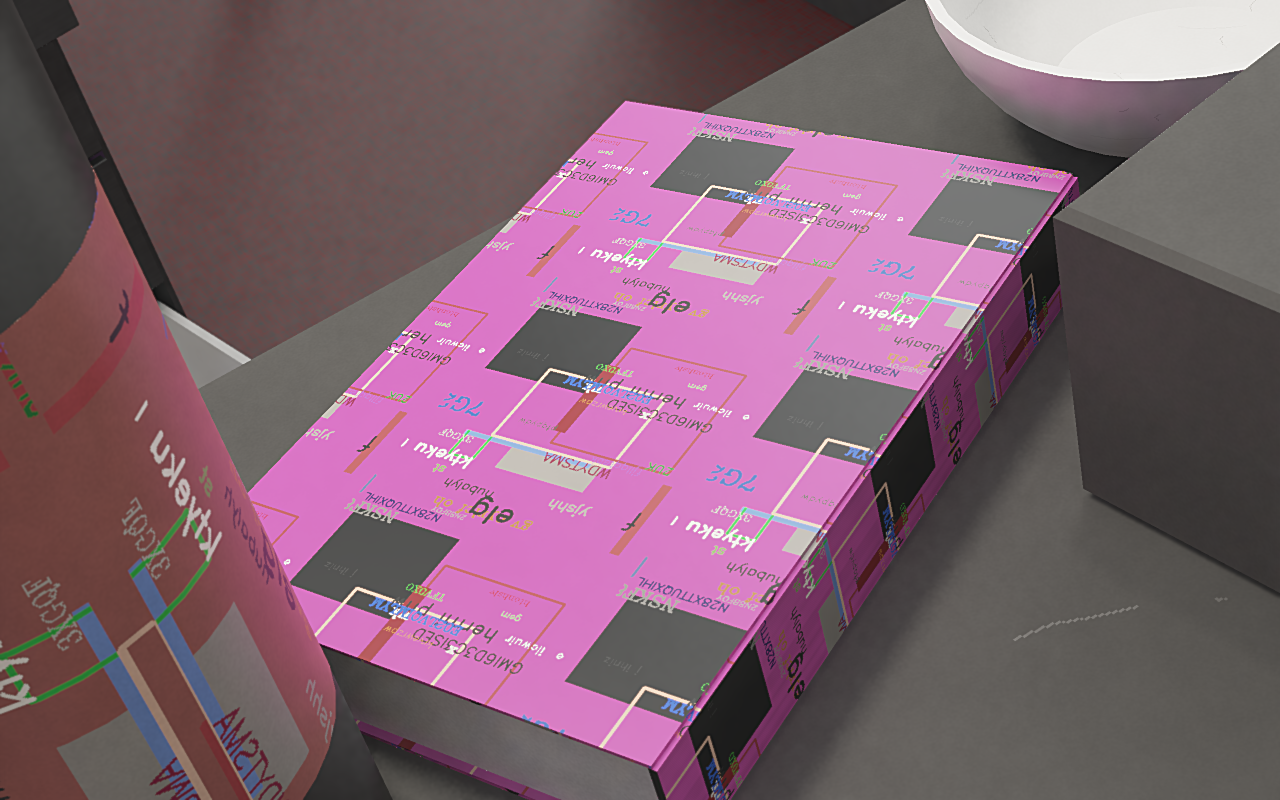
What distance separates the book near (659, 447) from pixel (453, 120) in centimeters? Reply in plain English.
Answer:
Close to 183.8 cm.
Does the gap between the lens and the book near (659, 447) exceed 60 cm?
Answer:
no
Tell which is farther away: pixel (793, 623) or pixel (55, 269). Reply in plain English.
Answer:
Pixel (793, 623) is further.
